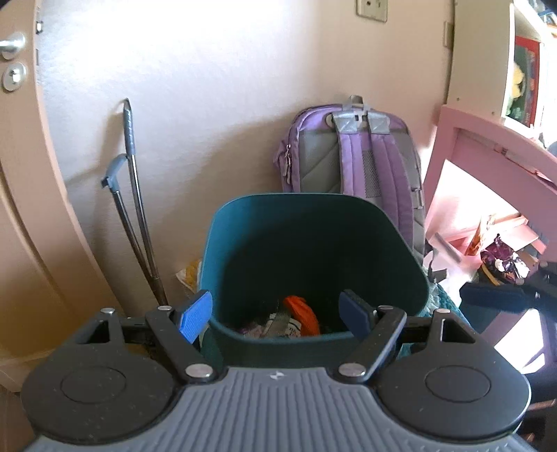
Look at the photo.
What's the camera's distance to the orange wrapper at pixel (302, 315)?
Close to 32.5 centimeters.
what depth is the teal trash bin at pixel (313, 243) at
41.0 centimeters, roughly.
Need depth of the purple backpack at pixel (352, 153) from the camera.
The camera is 47.9 centimeters from the purple backpack at pixel (352, 153).
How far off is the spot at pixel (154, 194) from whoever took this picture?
55.0 centimeters or so.
